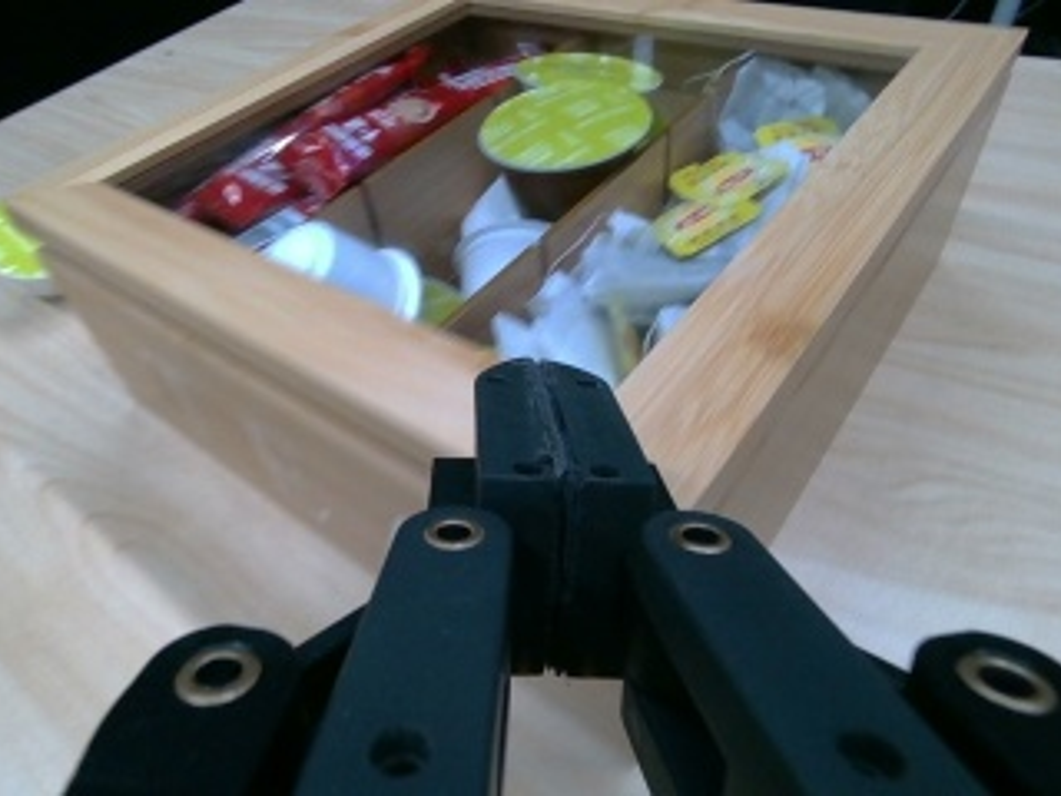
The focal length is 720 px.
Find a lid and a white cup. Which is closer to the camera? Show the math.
Lid: pixel (568, 124), depth: about 21.4 cm
White cup: pixel (323, 253), depth: about 18.8 cm
Depths: 18.8 < 21.4
Closer: white cup
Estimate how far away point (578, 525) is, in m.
0.08
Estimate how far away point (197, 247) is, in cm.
17.7
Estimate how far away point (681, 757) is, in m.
0.07
